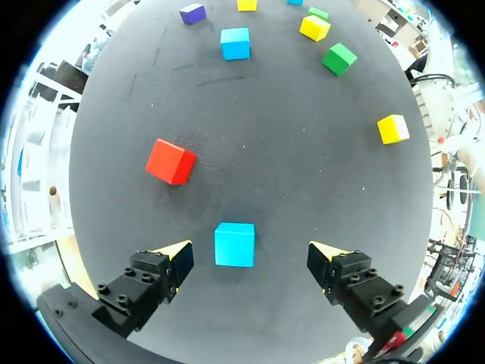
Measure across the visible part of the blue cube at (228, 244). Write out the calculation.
Physical size ≈ 3.1 cm
Edges: (214, 244), (255, 244)
Apparent size = 255 - 214 = 41 px
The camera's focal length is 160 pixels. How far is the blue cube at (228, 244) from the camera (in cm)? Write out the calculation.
Depth = focal length * physical size / apparent size = 160 * 3.1 / 41 = 12.1 cm
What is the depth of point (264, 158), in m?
0.144
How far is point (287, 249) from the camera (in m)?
0.144
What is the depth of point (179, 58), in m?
0.143
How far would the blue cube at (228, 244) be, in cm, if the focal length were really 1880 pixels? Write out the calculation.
Depth = focal length * physical size / apparent size = 1880 * 3.1 / 41 = 142.1 cm
